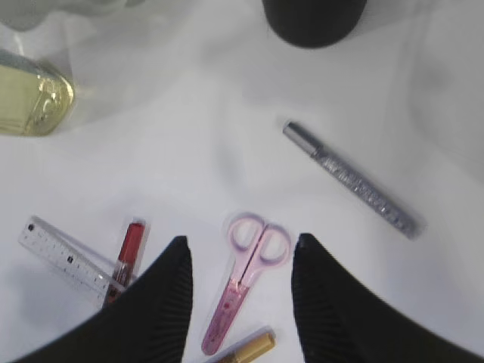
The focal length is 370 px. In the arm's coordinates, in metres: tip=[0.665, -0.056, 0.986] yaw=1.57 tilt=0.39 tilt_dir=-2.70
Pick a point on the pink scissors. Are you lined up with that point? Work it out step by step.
Pink scissors: at (246, 283)
Spot straight below the gripper: (275, 180)
Offset right in the picture ≈ -0.023 m
Offset up in the picture ≈ -0.085 m
Picture right, in the arm's axes = (cos(yaw), sin(yaw)) = (cos(1.57), sin(1.57)) = (0.001, 1.000)
Picture up, in the arm's axes = (-sin(yaw), cos(yaw)) = (-1.000, 0.001)
Move = offset right · picture right + offset up · picture up = -0.023 · (0.001, 1.000) + (-0.085) · (-1.000, 0.001) = (0.085, -0.023) m
Goal = tip + move = (0.665, -0.056) + (0.085, -0.023) = (0.750, -0.079) m
Length of the move = √(0.085² + (-0.023)²) = 0.088 m
Lined up (within 0.02 m)? 0.088 ≥ 0.02, so no
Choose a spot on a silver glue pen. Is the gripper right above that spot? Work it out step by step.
Silver glue pen: at (349, 181)
Spot straight below the gripper: (275, 180)
Offset right in the picture ≈ 0.059 m
Offset up in the picture ≈ 0.001 m
Picture right, in the arm's axes = (cos(yaw), sin(yaw)) = (cos(1.57), sin(1.57)) = (0.001, 1.000)
Picture up, in the arm's axes = (-sin(yaw), cos(yaw)) = (-1.000, 0.001)
Move = offset right · picture right + offset up · picture up = 0.059 · (0.001, 1.000) + 0.001 · (-1.000, 0.001) = (-0.001, 0.059) m
Goal = tip + move = (0.665, -0.056) + (-0.001, 0.059) = (0.664, 0.003) m
Length of the move = √((-0.001)² + 0.059²) = 0.059 m
Lined up (within 0.02 m)? 0.059 ≥ 0.02, so no
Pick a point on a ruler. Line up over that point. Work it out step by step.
Ruler: at (66, 259)
Spot straight below the gripper: (275, 180)
Offset right in the picture ≈ -0.183 m
Offset up in the picture ≈ -0.070 m
Picture right, in the arm's axes = (cos(yaw), sin(yaw)) = (cos(1.57), sin(1.57)) = (0.001, 1.000)
Picture up, in the arm's axes = (-sin(yaw), cos(yaw)) = (-1.000, 0.001)
Move = offset right · picture right + offset up · picture up = -0.183 · (0.001, 1.000) + (-0.070) · (-1.000, 0.001) = (0.070, -0.183) m
Goal = tip + move = (0.665, -0.056) + (0.070, -0.183) = (0.735, -0.239) m
Length of the move = √(0.070² + (-0.183)²) = 0.196 m
Lined up before moving (within 0.02 m)? 0.196 ≥ 0.02, so no
